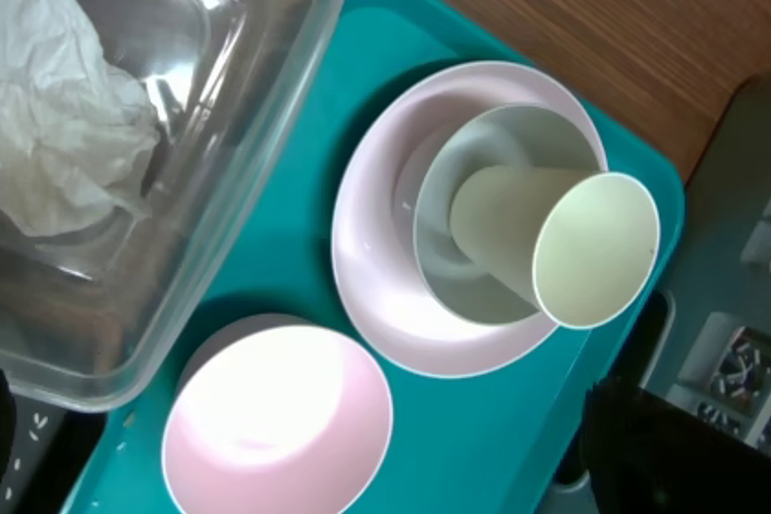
Input: In the end effector frame, what up/down move lines me up with the small white bowl at x=281, y=415? A rough figure will do.
Output: 8 in down
Input: is the small white bowl at x=281, y=415 left of the jaws
Reply YES or NO.
Output: YES
Input: Quick check: fingertips to the small white bowl at x=281, y=415, along the approach axis, how far? A rough figure will do.
Output: 7 in
Input: I need the approach-axis distance from the fingertips to the pink plate at x=439, y=346. A rough figure will do.
Output: 8 in
